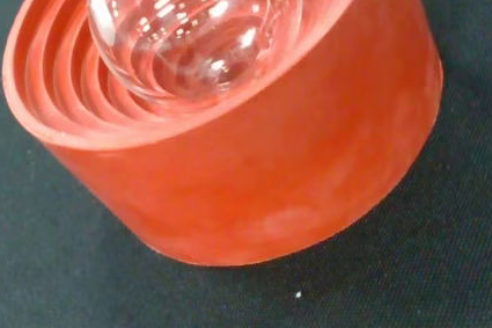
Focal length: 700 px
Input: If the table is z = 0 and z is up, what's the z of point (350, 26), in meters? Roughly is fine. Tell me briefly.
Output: Point (350, 26) is 0.05 m above the table.
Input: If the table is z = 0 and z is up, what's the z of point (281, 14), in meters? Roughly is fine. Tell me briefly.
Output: Point (281, 14) is 0.04 m above the table.
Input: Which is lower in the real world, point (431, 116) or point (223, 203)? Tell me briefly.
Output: The one that's lower is point (431, 116).
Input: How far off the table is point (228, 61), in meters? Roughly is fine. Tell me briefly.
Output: Point (228, 61) is 0.04 m above the table.
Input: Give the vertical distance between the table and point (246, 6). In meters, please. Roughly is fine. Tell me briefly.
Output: Point (246, 6) is 0.04 m above the table.
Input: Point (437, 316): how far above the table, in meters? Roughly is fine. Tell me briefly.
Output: Point (437, 316) is 0.00 m above the table.
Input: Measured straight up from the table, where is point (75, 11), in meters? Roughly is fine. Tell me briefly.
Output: Relative to the table, the height of point (75, 11) is 0.04 m.
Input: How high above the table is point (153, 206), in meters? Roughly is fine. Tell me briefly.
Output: Point (153, 206) is 0.03 m above the table.
